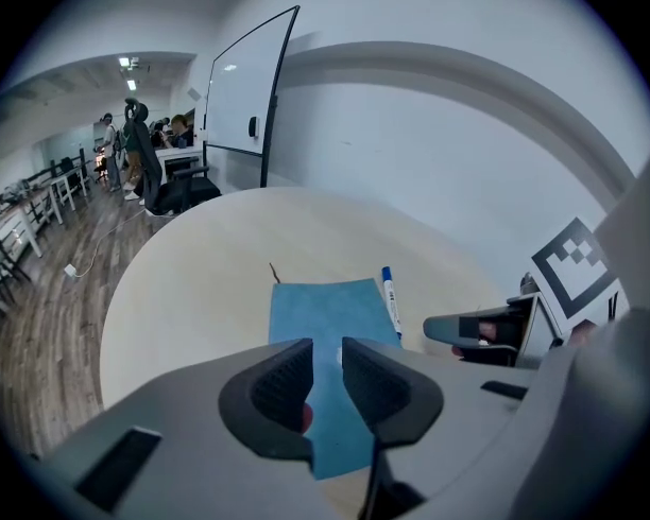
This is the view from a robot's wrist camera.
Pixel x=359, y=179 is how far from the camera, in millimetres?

840 mm

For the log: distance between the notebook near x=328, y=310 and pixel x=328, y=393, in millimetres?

98 mm

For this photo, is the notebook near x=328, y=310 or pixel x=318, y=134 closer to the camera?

the notebook near x=328, y=310

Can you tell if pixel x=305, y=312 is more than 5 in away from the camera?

yes

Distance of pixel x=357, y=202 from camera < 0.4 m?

no

